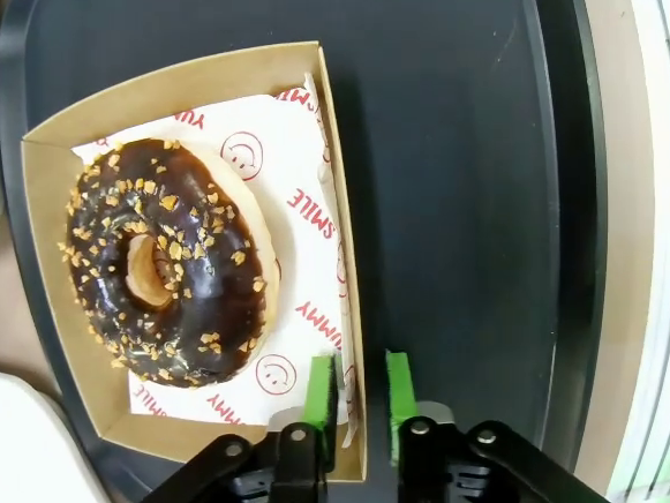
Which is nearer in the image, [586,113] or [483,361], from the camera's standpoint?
[586,113]

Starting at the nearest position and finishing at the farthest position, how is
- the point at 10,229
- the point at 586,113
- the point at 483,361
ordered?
1. the point at 586,113
2. the point at 483,361
3. the point at 10,229

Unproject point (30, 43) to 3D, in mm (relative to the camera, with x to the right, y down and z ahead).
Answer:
(-164, -114, 163)

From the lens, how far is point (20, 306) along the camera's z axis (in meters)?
0.206

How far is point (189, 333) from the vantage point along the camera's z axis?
12.7 centimetres

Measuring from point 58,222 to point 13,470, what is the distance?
0.926 feet

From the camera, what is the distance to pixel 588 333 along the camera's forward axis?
0.434ft

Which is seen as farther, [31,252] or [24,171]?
[31,252]

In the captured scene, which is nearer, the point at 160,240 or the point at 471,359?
the point at 160,240

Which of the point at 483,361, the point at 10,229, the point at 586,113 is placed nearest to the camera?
the point at 586,113

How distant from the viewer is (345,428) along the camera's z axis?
0.144m

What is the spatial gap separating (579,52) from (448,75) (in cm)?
4.7

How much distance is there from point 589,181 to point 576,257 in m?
0.028

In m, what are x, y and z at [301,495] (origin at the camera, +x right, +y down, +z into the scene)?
(-0.007, 0.051, 0.076)

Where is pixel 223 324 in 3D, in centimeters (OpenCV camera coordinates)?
(-3.5, 2.3, 12.6)

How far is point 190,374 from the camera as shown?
0.132 metres

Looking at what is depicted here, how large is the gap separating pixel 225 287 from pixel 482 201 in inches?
3.54

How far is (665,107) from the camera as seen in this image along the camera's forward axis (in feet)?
0.484

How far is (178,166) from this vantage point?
121 millimetres

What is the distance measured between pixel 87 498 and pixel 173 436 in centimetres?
12.8

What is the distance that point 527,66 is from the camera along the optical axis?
12.4 cm

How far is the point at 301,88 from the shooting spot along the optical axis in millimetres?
134
